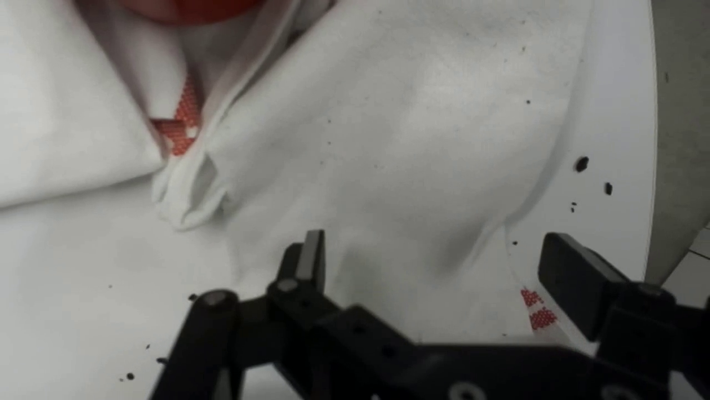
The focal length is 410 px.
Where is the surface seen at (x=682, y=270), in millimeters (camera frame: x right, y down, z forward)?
(823, 177, 1023)

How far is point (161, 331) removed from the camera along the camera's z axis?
0.651ft

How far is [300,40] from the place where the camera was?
16.4 centimetres

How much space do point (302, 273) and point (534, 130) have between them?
0.409 ft

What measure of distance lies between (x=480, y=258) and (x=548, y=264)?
1.76 inches

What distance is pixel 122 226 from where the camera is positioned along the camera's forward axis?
0.607ft

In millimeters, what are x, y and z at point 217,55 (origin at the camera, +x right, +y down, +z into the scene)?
(-55, -58, 164)

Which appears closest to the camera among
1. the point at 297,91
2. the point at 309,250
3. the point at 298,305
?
the point at 298,305

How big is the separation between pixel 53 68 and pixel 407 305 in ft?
0.571

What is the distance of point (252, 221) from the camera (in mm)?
184

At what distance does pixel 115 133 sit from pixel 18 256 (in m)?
0.088

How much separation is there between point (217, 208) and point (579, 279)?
14.1 cm

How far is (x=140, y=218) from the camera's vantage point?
0.185 metres

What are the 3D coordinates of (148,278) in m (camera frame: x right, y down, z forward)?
(-0.097, 0.037, 0.192)

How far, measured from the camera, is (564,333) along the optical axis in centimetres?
21.3

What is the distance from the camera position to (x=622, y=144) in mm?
192

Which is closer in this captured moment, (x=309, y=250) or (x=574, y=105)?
(x=309, y=250)

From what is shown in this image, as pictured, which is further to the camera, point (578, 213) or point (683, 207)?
point (683, 207)

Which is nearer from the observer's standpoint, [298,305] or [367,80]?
[298,305]

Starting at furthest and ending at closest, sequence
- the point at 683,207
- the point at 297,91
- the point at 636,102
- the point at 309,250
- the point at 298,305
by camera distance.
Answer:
1. the point at 683,207
2. the point at 636,102
3. the point at 297,91
4. the point at 309,250
5. the point at 298,305

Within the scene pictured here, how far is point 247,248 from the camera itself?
0.190 metres

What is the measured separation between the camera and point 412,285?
0.196m

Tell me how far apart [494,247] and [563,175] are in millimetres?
47
